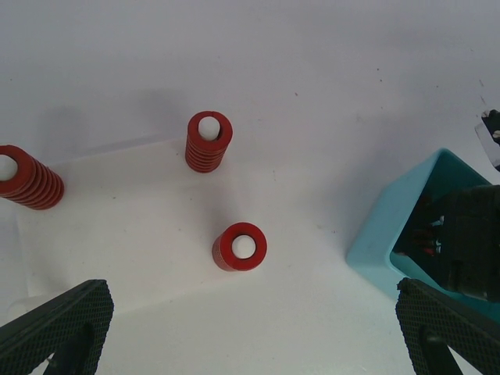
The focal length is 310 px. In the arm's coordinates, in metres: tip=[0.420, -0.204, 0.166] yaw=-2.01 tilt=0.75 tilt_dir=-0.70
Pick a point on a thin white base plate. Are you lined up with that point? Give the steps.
Thin white base plate: pixel (118, 235)
Where the gripper would land if lowered straight down: (206, 287)
Gap right in the picture ≈ -0.066 m
Gap up in the picture ≈ 0.037 m
Picture right, in the arm's axes = (cos(yaw), sin(yaw)) = (cos(-2.01), sin(-2.01)) = (-0.425, -0.905)
Picture up, in the arm's axes = (-sin(yaw), cos(yaw)) = (0.905, -0.425)
Move = gap right × picture right + gap up × picture up = -0.066 × (-0.425, -0.905) + 0.037 × (0.905, -0.425) = (0.062, 0.044) m
New position = tip + move = (0.420, -0.204) + (0.062, 0.044) = (0.482, -0.160) m
Distance to move = √(0.062² + 0.044²) = 0.076 m
Lined up (within 0.02 m)? 0.076 ≥ 0.02, so no
